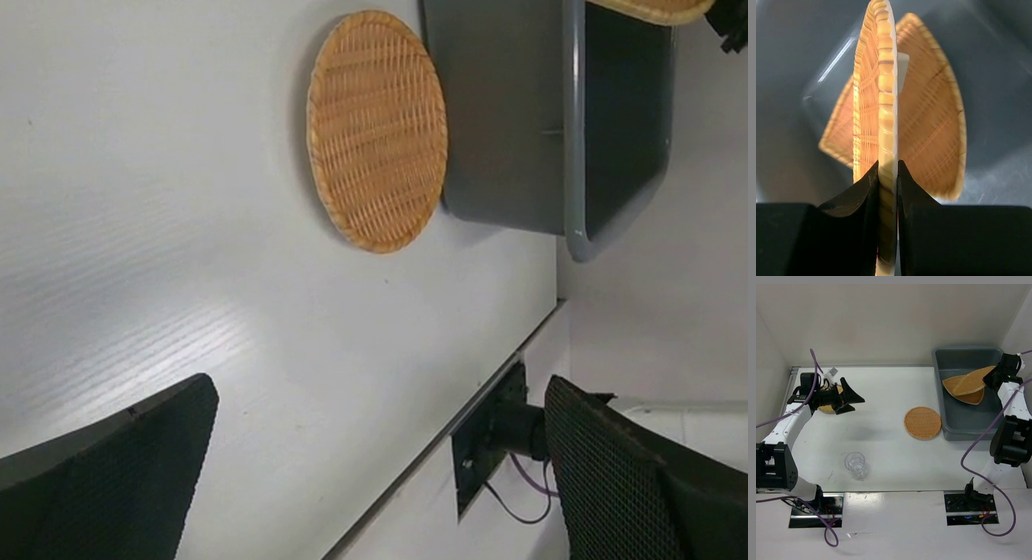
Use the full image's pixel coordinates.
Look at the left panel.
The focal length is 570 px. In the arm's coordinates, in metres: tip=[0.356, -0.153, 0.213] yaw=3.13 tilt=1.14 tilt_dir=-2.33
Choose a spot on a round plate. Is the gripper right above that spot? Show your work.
Round plate: pixel (376, 129)
Spot straight below the gripper: (24, 315)
Offset right in the picture ≈ 0.258 m
Offset up in the picture ≈ 0.117 m
Picture right, in the arm's axes = (cos(yaw), sin(yaw)) = (cos(3.13), sin(3.13)) = (-1.000, 0.012)
Picture up, in the arm's axes = (-sin(yaw), cos(yaw)) = (-0.012, -1.000)
Move = offset right × picture right + offset up × picture up = 0.258 × (-1.000, 0.012) + 0.117 × (-0.012, -1.000) = (-0.259, -0.114) m
New position = tip + move = (0.356, -0.153) + (-0.259, -0.114) = (0.097, -0.267) m
Distance to move = √((-0.259)² + (-0.114)²) = 0.283 m
Lined up (within 0.02 m)? 0.283 ≥ 0.02, so no
